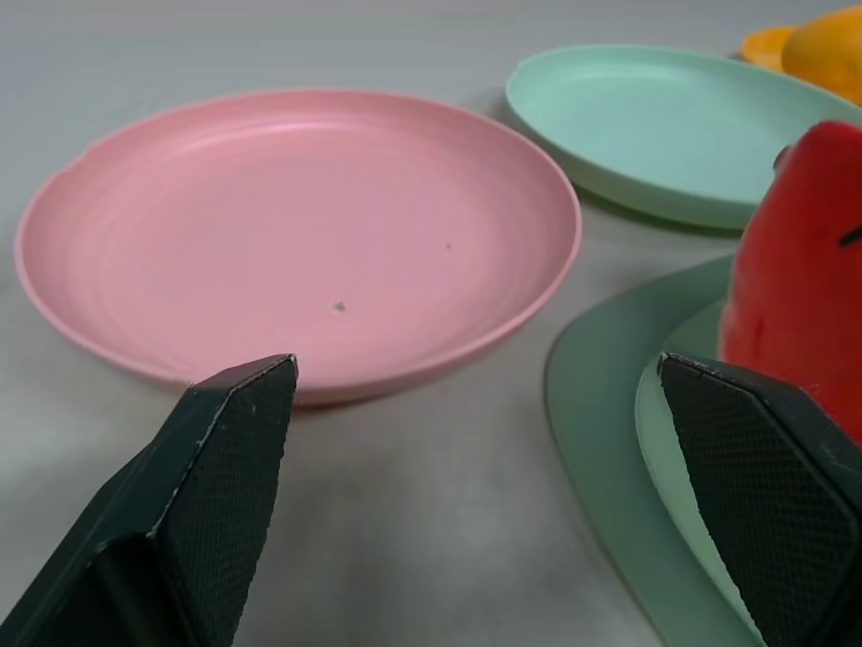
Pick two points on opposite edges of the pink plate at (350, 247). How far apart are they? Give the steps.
Physical size ≈ 18.0 cm
Edges: (15, 247), (578, 247)
Apparent size = 578 - 15 = 563 px
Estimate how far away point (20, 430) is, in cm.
15.1
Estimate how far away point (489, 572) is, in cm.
12.9
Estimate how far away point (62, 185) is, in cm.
19.5
